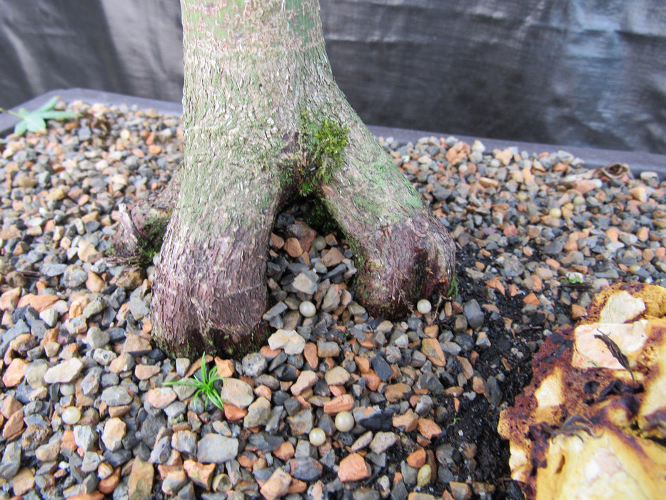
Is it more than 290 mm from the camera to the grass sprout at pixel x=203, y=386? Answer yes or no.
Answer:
No.
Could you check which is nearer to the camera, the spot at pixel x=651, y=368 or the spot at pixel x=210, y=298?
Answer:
The spot at pixel x=651, y=368.
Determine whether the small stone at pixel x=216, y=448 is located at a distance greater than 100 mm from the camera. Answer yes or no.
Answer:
Yes.
